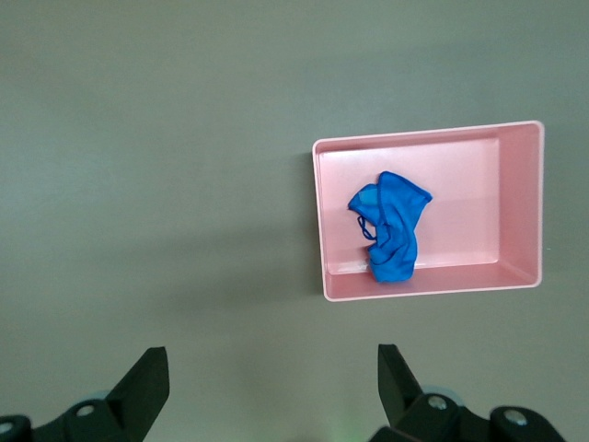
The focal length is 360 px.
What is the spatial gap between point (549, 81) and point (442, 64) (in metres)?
0.17

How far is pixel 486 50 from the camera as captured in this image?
1.847 feet

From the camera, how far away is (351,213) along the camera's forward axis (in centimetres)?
61.6

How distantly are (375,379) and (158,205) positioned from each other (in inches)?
20.12

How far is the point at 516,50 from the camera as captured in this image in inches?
22.08

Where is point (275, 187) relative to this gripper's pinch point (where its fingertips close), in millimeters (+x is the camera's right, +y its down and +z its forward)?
(-26, -120, 452)

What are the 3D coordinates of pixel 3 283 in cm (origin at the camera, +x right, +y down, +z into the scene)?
(-55.8, 11.5, 67.0)

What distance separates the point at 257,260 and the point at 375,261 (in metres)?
0.21

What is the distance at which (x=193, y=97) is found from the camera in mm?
598

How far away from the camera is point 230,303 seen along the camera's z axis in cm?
65.4

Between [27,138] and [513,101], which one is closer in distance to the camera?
[513,101]

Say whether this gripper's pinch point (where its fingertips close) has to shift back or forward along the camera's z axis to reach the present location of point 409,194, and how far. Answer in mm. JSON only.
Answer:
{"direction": "forward", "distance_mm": 412}

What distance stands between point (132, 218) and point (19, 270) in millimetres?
249

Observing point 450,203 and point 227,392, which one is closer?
point 450,203

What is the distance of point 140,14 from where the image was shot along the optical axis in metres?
0.58

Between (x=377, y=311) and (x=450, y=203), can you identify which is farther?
(x=377, y=311)

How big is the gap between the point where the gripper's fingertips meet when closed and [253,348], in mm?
538

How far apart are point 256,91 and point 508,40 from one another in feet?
1.35

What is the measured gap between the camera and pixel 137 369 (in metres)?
0.13

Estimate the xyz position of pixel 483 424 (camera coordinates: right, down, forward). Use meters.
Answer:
(0.054, 0.058, 0.101)

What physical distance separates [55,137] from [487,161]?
2.440 feet

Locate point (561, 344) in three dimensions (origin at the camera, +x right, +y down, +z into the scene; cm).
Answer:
(47.8, 22.1, 63.6)

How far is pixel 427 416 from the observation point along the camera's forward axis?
99mm

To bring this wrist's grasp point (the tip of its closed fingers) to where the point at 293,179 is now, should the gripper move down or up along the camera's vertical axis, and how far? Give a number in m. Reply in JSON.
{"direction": "up", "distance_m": 0.134}

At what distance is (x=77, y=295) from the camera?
667 mm

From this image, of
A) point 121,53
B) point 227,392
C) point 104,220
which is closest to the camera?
point 121,53

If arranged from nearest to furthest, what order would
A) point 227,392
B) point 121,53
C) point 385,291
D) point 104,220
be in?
point 385,291
point 121,53
point 104,220
point 227,392
